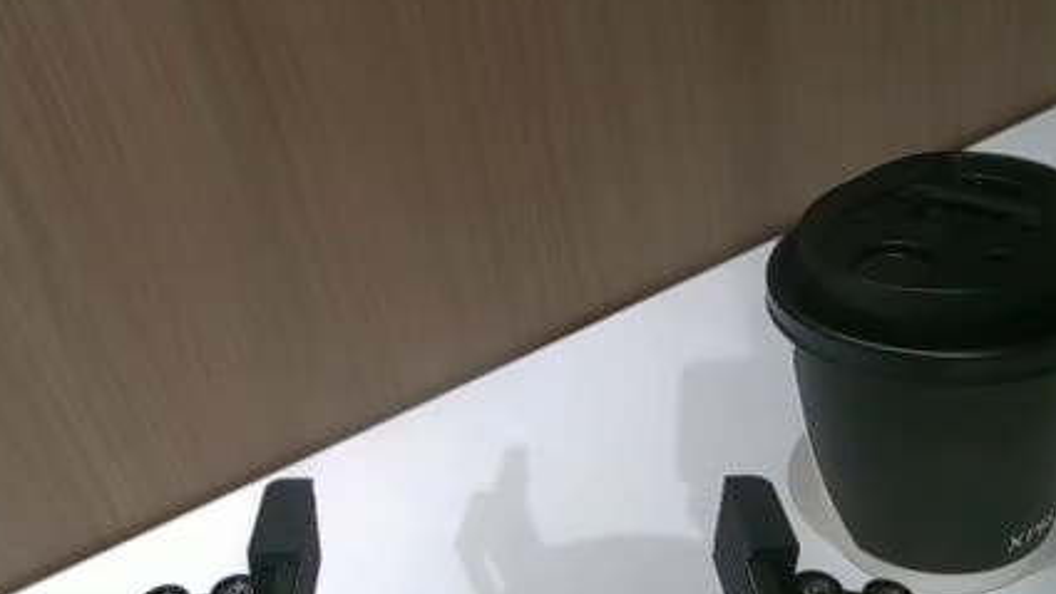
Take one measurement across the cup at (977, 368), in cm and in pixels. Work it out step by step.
Physical size ≈ 11.5 cm
Opposite edges: (912, 157), (1033, 549)
Size in pixels = √((1033 - 912)² + (549 - 157)²) = 410 px
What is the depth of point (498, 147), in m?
0.399
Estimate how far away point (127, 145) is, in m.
0.332
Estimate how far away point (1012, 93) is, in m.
0.535
